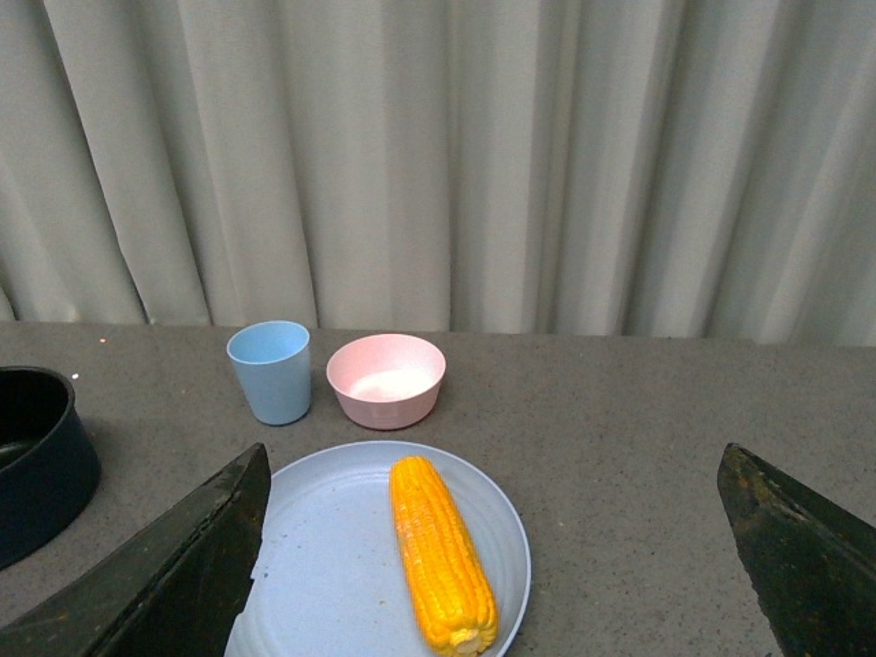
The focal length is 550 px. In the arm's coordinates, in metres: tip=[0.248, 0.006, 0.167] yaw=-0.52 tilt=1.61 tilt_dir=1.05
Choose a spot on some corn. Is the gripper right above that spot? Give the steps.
Corn: at (441, 555)
Where the gripper would land: below the picture
Gap right in the picture ~ -0.012 m
Gap up in the picture ~ 0.168 m
Picture right, in the arm's axes = (cos(yaw), sin(yaw)) = (cos(-0.52), sin(-0.52)) = (0.868, -0.497)
Picture up, in the arm's axes = (-sin(yaw), cos(yaw)) = (0.497, 0.868)
Move = gap right * picture right + gap up * picture up = -0.012 * (0.868, -0.497) + 0.168 * (0.497, 0.868) = (0.073, 0.152) m
New position = tip + move = (0.248, 0.006) + (0.073, 0.152) = (0.321, 0.158) m
Distance to move = sqrt(0.073**2 + 0.152**2) = 0.169 m
Lined up (within 0.02 m)? 0.169 >= 0.02, so no
